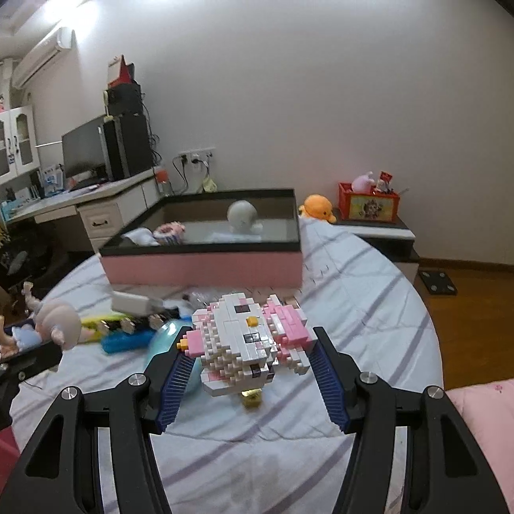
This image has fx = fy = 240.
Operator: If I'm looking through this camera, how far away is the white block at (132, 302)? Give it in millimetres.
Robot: 234 millimetres
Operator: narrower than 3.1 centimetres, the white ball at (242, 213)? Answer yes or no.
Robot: no
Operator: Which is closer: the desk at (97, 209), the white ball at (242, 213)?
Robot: the white ball
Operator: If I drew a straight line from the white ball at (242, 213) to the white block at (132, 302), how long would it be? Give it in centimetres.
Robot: 19.5 centimetres
